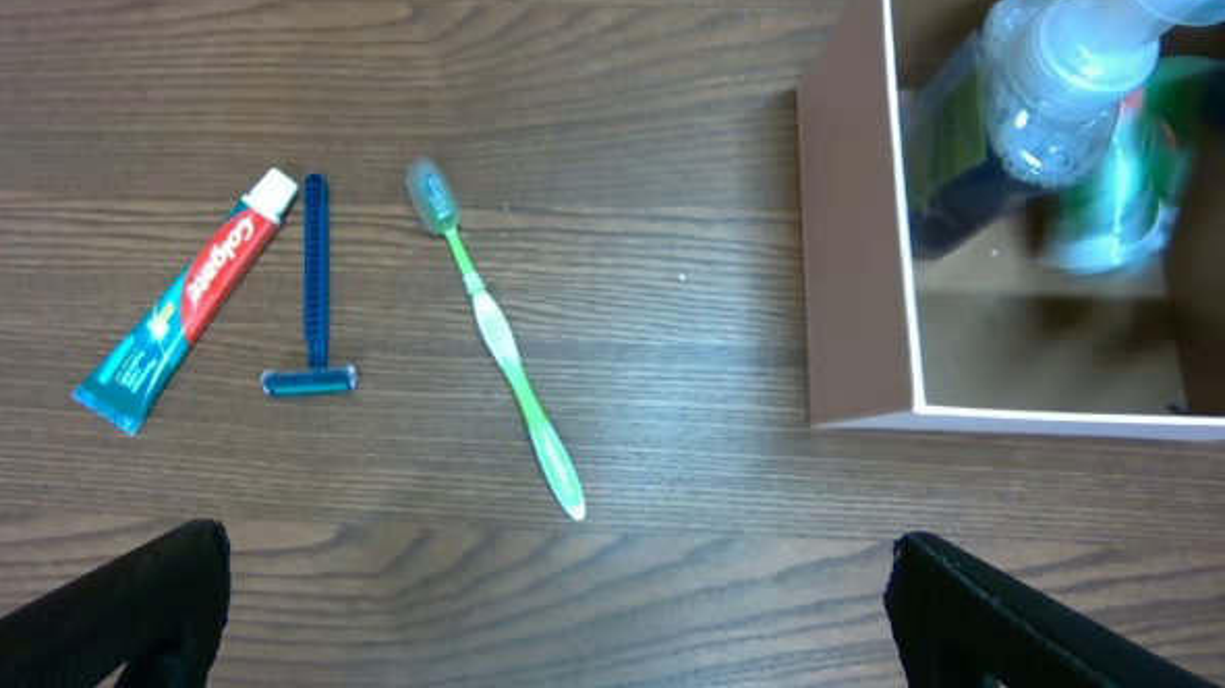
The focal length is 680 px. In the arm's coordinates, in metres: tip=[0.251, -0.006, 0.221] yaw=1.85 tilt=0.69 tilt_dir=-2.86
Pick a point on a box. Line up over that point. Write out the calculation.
Box: at (969, 342)
Going straight down, the gripper lands at: (560, 500)
Offset right in the image ~ 0.202 m
Offset up in the image ~ 0.078 m
Image right, in the arm's axes = (cos(yaw), sin(yaw)) = (cos(1.85), sin(1.85)) = (-0.276, 0.961)
Image up, in the arm's axes = (-sin(yaw), cos(yaw)) = (-0.961, -0.276)
Move = offset right * image right + offset up * image up = 0.202 * (-0.276, 0.961) + 0.078 * (-0.961, -0.276) = (-0.131, 0.173) m
Target = tip + move = (0.251, -0.006) + (-0.131, 0.173) = (0.120, 0.167) m
Length of the move = sqrt((-0.131)**2 + 0.173**2) = 0.217 m
Lined up before moving (within 0.02 m)? 0.217 >= 0.02, so no
